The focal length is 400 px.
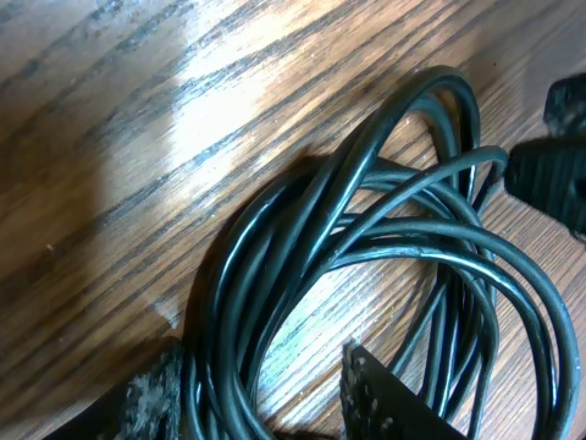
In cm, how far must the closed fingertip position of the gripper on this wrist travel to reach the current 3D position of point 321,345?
3.1

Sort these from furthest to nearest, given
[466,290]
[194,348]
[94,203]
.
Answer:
[466,290] > [194,348] > [94,203]

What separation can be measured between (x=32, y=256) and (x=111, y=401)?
0.031 m

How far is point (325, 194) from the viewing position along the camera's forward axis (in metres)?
0.089

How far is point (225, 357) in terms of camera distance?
89 millimetres

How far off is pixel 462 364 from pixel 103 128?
0.464 ft

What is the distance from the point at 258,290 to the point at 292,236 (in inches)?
0.57

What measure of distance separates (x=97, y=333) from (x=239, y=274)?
33mm

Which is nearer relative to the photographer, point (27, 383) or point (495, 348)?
point (27, 383)

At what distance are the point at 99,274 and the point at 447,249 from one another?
87 mm

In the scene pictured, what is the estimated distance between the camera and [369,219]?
95 mm

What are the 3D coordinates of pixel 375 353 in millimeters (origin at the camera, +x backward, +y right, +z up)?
(-137, 28, -46)

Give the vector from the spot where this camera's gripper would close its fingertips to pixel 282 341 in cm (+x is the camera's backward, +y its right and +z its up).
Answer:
(-1.7, 0.4, 0.0)

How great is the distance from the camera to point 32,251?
70mm

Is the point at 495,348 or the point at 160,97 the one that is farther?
the point at 495,348

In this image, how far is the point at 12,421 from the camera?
0.078m

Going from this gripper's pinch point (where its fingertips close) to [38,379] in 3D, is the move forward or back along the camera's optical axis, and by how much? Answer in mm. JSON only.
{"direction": "back", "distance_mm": 17}

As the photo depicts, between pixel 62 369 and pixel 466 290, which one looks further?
pixel 466 290

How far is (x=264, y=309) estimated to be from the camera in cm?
9.2

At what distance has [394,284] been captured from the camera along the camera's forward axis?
0.426ft

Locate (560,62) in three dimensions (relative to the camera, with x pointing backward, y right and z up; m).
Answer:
(-0.137, 0.089, 0.052)

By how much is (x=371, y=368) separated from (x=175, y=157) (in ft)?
0.187

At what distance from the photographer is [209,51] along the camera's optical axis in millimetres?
75

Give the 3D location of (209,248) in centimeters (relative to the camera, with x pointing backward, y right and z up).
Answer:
(-9.0, -1.9, -0.7)

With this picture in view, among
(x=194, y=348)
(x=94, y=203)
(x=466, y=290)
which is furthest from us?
(x=466, y=290)

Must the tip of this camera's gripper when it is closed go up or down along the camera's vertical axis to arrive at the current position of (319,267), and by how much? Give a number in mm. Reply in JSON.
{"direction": "up", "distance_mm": 23}

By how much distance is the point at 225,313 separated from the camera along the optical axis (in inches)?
3.50
